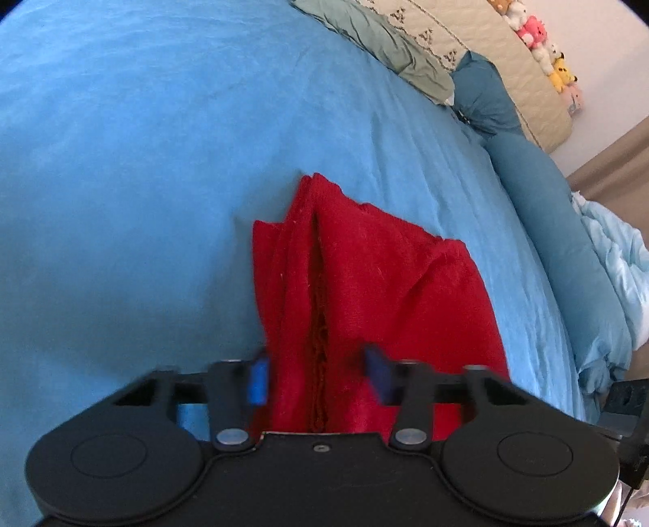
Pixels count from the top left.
The z-distance from the camera to the quilted headboard at 506,53 is 899 millimeters.
Out of the blue bedspread at 162,161 and pixel 376,221, closest to the camera is the blue bedspread at 162,161.
Ranking pixel 265,58 and pixel 425,444 by depth, the farther comes out as pixel 265,58.
The segment joining pixel 425,444 and pixel 97,159 has a length of 194 millimeters.
The vector from the quilted headboard at 506,53 to the blue bedspread at 162,161 has a length of 1567 millimeters.
Pixel 500,169 sits deeper in the scene than pixel 97,159, by 719 millimeters.
The distance from the camera to pixel 216,135 minus the distance to pixel 256,276 comes out to 33 millimeters.
